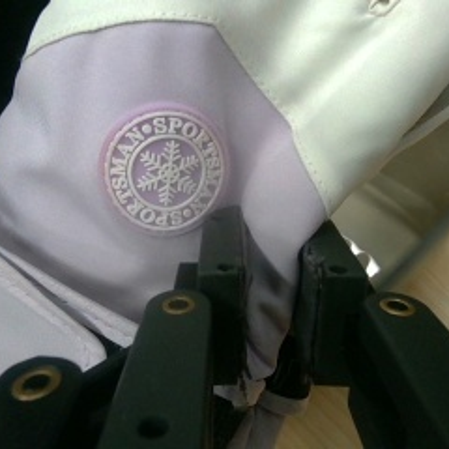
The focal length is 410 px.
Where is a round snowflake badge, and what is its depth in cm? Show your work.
Pixel: (165, 178)
Edges: (122, 126), (206, 211)
Size in the image = sqrt((206 - 122)^2 + (211 - 126)^2) = 120 px
True size: about 2.7 cm
Distance = focal length * true size / size in the image = 410 * 2.7 / 120 = 9.2 cm
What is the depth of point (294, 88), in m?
0.09
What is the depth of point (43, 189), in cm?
9.7
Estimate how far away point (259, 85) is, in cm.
9.0
